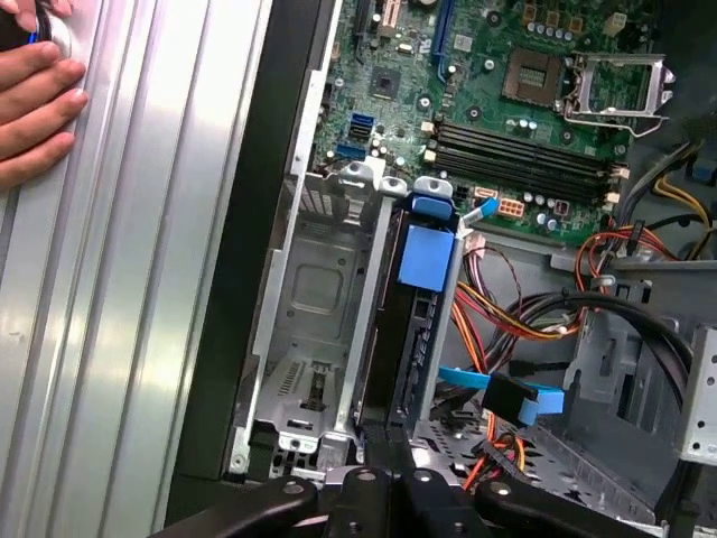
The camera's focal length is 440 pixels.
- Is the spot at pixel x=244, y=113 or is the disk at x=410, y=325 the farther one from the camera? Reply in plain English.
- That would be the spot at pixel x=244, y=113.
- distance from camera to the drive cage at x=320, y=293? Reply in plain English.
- Estimated at 349 mm.
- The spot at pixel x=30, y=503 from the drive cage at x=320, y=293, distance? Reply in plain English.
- Straight line: 283 mm.
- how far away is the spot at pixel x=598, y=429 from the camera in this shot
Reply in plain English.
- I'd estimate 310 mm.
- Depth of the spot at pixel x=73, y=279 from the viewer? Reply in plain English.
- 345 mm or so.
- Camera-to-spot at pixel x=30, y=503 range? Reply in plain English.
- It's about 345 mm away.
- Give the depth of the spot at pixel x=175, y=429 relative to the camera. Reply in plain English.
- Close to 351 mm.
